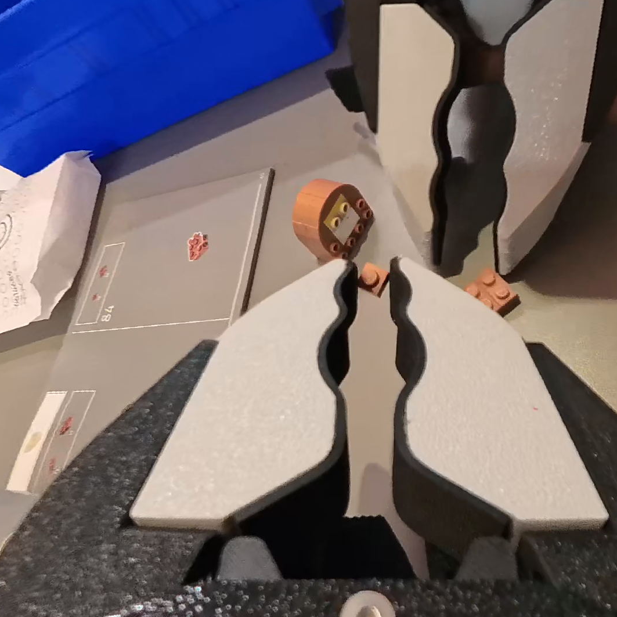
Operator: Estimate, in the real 3D scene, the distance from the open grey instruction booklet located at [179, 246] to the small brown one-stud plate located at [374, 281].
a) 17 cm
b) 25 cm
c) 12 cm
Robot: a
Operator: Camera-to-open grey instruction booklet located at [179, 246] range?
a) 13 cm
b) 61 cm
c) 6 cm
d) 28 cm
Robot: d
Operator: From where this photo was taken, how far away is the small brown one-stud plate located at [374, 281]?
a) 7 cm
b) 57 cm
c) 14 cm
d) 29 cm
Robot: c
Operator: which one is more distant the point at [199, 298] or the point at [415, 35]
a) the point at [415, 35]
b) the point at [199, 298]
Robot: b
Operator: Which is closest to the camera between the point at [509, 248] and the round brown brick assembly located at [330, 223]?
a) the round brown brick assembly located at [330, 223]
b) the point at [509, 248]
Robot: b
Operator: Camera distance of the point at [482, 91]?
a) 22 cm
b) 12 cm
Robot: a
